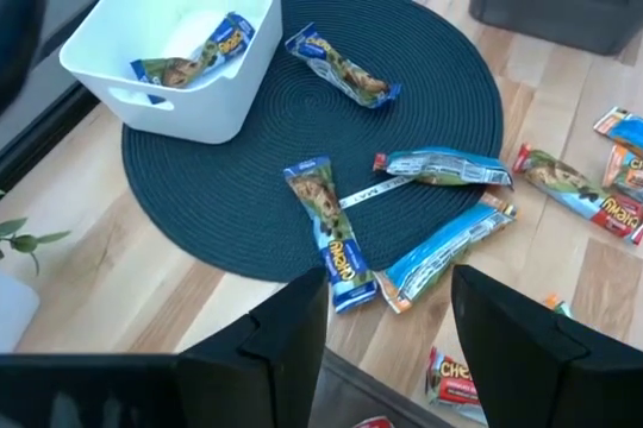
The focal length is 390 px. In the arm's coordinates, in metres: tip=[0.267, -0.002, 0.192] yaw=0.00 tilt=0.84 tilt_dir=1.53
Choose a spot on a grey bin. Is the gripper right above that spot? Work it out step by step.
Grey bin: at (594, 25)
Where the gripper would land: (360, 371)
Error right in the image ~ 0.251 m
Error up in the image ~ 0.341 m
Image right, in the arm's axes = (cos(yaw), sin(yaw)) = (cos(0.00), sin(0.00)) = (1.000, 0.000)
Image up, in the arm's axes = (-sin(yaw), cos(yaw)) = (0.000, 1.000)
Move = error right * image right + error up * image up = 0.251 * (1.000, 0.000) + 0.341 * (0.000, 1.000) = (0.251, 0.341) m
New position = tip + move = (0.267, -0.002) + (0.251, 0.341) = (0.518, 0.339) m
Distance to move = sqrt(0.251**2 + 0.341**2) = 0.423 m
Lined up (within 0.02 m)? 0.423 >= 0.02, so no
